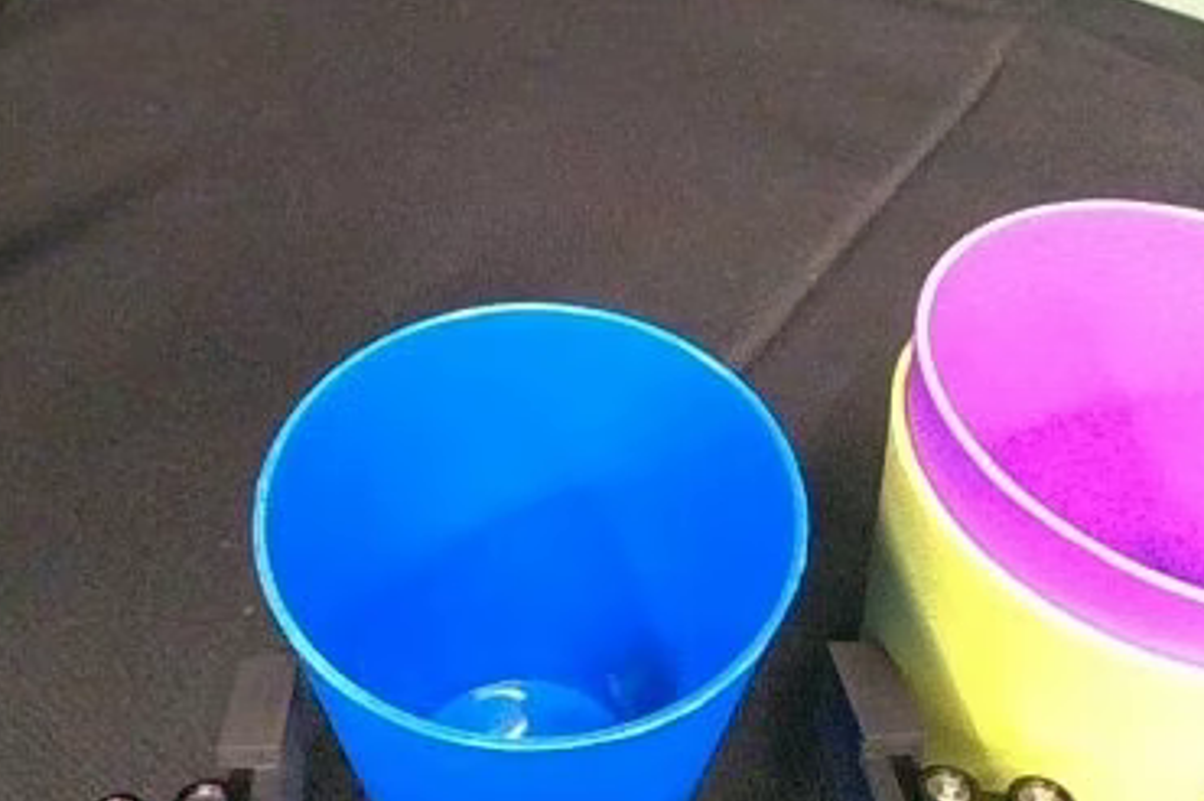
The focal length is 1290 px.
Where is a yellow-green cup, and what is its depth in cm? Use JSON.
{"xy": [1023, 698], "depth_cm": 14.4}
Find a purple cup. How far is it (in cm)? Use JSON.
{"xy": [1202, 421], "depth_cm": 17.4}
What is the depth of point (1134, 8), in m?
0.369
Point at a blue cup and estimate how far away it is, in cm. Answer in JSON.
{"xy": [532, 555], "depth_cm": 19.9}
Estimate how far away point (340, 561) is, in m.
0.171
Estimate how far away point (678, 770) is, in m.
0.144
